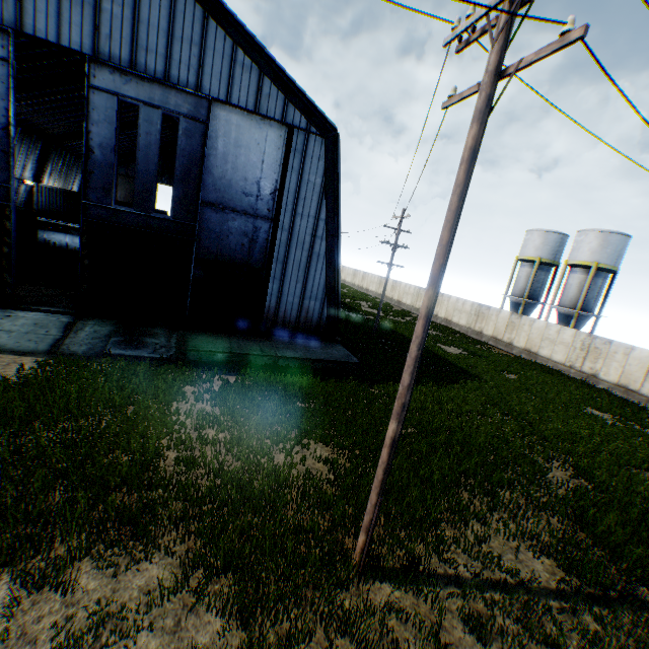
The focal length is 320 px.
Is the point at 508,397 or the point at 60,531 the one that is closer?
the point at 60,531

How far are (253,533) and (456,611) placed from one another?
3.95 metres

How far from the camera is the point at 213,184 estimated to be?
15.4 m

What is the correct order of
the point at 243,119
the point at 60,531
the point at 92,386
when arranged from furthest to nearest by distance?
the point at 243,119 > the point at 92,386 > the point at 60,531

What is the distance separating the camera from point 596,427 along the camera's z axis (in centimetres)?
1489

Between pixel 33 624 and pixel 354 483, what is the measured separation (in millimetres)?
6135

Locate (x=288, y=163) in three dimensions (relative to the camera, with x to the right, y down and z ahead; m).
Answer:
(-1.78, -7.93, 16.02)

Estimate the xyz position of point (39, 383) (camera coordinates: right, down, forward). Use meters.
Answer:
(-8.54, 1.78, 9.71)

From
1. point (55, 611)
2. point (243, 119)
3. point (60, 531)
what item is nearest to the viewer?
point (55, 611)

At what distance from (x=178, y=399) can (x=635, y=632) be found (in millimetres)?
12145

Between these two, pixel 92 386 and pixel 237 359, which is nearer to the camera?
pixel 92 386

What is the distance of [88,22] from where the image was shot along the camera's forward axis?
12.6 m

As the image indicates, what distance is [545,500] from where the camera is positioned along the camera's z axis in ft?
29.8

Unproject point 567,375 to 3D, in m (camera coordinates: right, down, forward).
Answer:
(18.76, 3.96, 25.06)

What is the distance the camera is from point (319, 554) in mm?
5988

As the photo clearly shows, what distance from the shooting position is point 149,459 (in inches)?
288

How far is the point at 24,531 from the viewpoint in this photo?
5.42 meters

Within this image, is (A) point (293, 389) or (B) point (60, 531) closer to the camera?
(B) point (60, 531)

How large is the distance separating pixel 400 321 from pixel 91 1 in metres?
30.0

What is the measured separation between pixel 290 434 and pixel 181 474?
11.3ft

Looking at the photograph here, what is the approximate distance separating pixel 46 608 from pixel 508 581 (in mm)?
8097

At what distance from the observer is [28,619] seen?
4512 millimetres

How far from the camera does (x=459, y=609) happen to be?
568 centimetres
